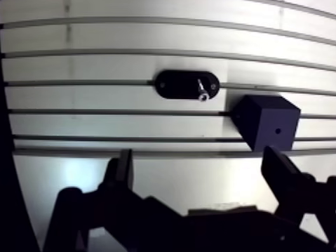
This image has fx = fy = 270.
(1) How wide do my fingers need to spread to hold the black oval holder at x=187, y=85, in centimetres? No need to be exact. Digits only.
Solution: 5
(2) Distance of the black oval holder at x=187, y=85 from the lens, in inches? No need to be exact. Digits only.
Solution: 16
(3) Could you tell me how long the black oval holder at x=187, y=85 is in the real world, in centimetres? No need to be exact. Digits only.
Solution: 11
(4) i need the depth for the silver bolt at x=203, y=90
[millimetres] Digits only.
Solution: 390
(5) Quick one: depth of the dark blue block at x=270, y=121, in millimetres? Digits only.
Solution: 384
